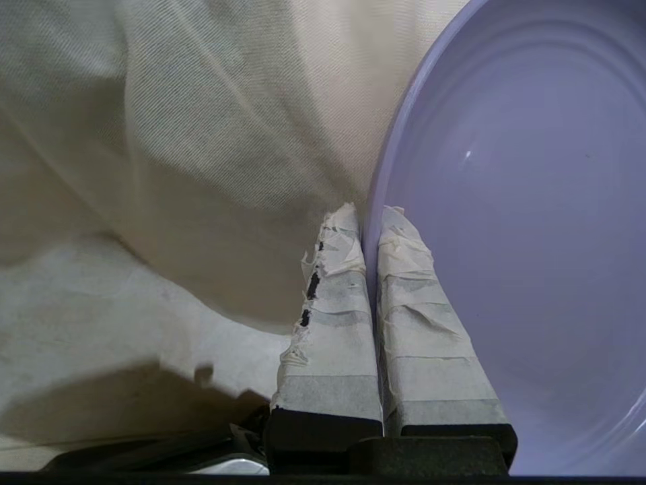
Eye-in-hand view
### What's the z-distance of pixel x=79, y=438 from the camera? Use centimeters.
56.2 centimeters.

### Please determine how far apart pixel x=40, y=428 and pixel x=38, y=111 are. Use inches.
21.1 inches.

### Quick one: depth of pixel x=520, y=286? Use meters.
0.168 meters.

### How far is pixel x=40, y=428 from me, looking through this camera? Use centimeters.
54.4 centimeters.

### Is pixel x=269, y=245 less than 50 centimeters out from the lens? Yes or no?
Yes.

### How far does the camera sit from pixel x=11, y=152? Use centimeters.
20.1 centimeters.

